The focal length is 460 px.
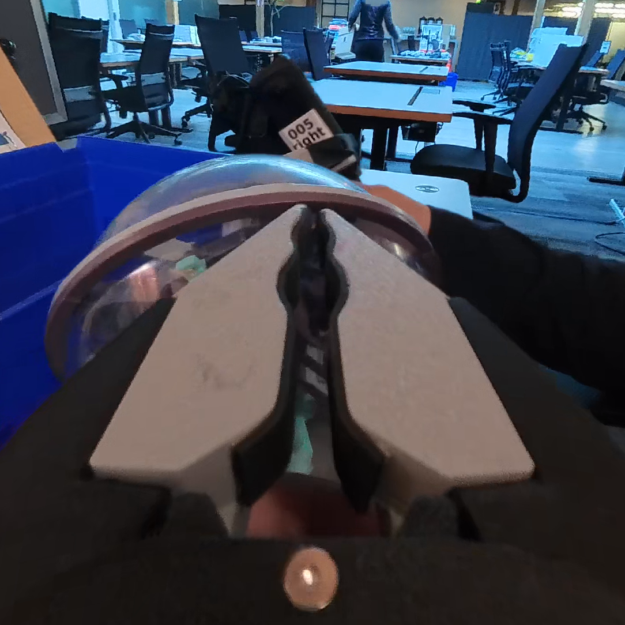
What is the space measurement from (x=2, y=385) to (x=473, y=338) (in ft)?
0.61

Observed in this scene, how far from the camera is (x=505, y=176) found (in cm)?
196.1

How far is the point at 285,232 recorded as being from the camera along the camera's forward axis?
114 mm

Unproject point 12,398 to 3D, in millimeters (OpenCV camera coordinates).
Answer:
(-124, 33, 199)

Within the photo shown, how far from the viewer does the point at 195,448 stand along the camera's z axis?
0.07 metres

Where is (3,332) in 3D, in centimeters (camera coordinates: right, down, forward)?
(-11.8, 0.6, 18.2)

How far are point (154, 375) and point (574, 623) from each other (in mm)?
64

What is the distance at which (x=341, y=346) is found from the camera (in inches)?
3.36

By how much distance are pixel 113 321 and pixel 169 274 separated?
24mm

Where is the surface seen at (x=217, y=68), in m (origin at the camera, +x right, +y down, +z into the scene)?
(-0.456, -1.188, 2.110)

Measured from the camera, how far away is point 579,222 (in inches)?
111.77

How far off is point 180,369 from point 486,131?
2056mm

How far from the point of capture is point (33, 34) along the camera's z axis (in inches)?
32.43

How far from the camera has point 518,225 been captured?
8.948 feet

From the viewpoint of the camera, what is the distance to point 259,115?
207.9cm

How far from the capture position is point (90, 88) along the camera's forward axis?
276.5 centimetres
